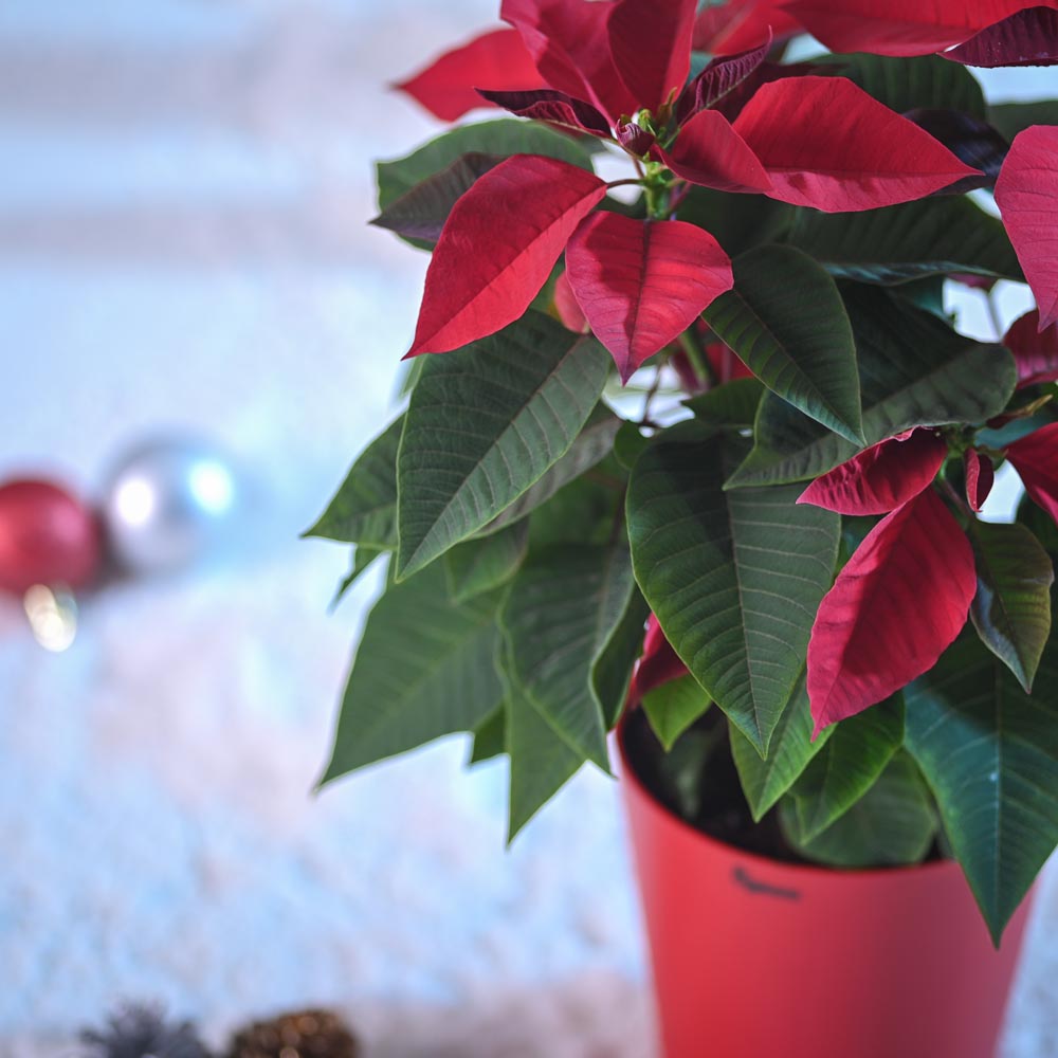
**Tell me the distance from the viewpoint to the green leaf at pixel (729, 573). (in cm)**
61 cm

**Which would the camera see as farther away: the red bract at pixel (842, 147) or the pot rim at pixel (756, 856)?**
The pot rim

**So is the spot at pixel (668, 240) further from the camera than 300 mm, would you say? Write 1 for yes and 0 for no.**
1

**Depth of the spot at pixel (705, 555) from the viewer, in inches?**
24 in

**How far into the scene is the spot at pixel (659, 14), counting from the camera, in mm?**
617 mm

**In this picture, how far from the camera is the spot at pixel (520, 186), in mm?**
588 mm

